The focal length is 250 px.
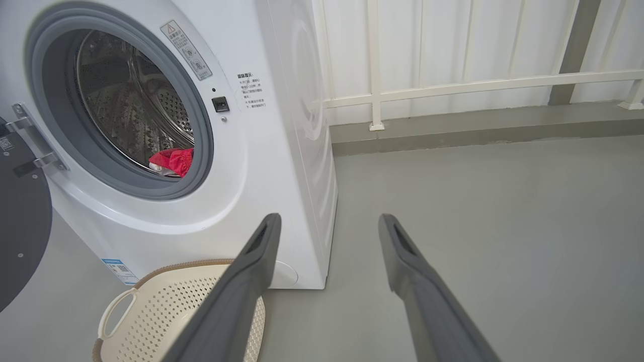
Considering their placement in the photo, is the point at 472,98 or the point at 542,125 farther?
the point at 472,98

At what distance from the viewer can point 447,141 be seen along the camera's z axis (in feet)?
3.517

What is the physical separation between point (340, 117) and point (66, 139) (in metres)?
1.024

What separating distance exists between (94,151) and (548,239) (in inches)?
41.09

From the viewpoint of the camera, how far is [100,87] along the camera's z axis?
52.2 centimetres

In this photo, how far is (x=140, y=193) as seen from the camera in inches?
19.44

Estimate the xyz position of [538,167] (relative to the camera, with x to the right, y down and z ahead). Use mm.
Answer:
(769, -55, 845)

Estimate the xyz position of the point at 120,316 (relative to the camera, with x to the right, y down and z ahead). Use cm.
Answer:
(-51.9, 34.6, 61.7)

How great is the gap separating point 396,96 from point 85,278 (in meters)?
1.341

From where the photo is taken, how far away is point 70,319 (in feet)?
2.053

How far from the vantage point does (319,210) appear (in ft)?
1.821

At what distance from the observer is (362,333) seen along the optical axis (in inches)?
19.13

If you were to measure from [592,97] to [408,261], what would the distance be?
160.6 cm

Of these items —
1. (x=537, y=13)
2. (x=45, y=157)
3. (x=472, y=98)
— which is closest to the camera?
(x=45, y=157)

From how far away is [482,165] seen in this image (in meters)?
0.913

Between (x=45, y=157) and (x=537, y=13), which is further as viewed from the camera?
(x=537, y=13)

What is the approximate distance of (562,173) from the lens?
2.597 ft
